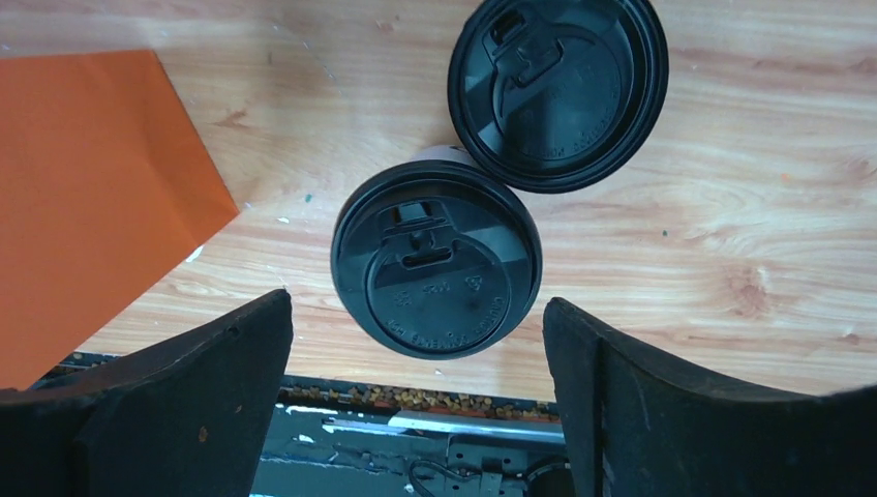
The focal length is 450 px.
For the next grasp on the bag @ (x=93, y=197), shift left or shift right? left
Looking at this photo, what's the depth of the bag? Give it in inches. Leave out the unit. 8
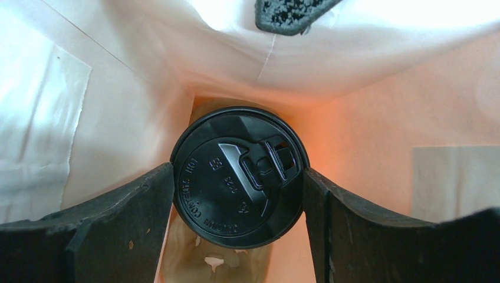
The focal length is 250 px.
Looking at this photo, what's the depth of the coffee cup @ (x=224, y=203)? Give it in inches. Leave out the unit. 6
